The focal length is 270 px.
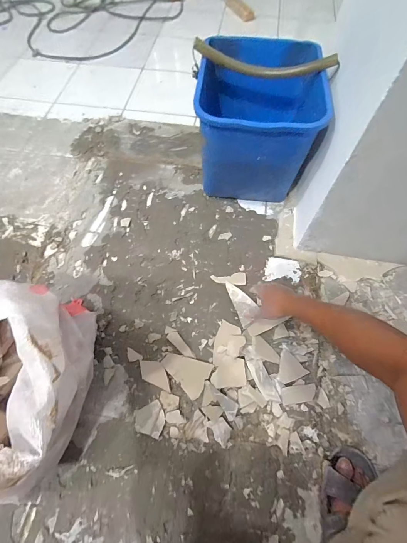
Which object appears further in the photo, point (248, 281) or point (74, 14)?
point (74, 14)

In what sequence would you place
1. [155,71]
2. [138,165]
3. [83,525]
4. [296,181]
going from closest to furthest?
[83,525] < [296,181] < [138,165] < [155,71]

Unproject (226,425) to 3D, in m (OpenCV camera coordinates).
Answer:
(0.050, 0.336, 0.594)

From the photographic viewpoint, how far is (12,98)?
1129 millimetres

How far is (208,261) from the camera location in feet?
2.590

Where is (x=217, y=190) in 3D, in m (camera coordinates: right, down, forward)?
(0.044, -0.244, 0.825)

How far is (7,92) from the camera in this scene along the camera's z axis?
115.0 cm

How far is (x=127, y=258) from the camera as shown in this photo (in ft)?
2.605

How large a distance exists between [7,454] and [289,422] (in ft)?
1.792

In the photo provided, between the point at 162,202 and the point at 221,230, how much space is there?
8.55 inches

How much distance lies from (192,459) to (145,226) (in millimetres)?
620

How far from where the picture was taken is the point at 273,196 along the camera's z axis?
871 mm

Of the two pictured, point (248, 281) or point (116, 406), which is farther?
point (248, 281)

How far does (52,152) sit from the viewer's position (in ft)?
3.231

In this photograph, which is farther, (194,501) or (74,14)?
(74,14)

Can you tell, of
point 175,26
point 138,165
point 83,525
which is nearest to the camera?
point 83,525

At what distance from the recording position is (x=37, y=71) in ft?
4.014

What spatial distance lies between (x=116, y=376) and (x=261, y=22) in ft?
5.564

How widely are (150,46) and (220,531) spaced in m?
1.771

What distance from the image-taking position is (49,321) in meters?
0.309

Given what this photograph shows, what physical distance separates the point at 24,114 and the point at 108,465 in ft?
4.101

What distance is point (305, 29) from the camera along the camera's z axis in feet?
5.787

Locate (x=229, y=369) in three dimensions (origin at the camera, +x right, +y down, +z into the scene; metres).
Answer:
(0.060, 0.230, 0.639)
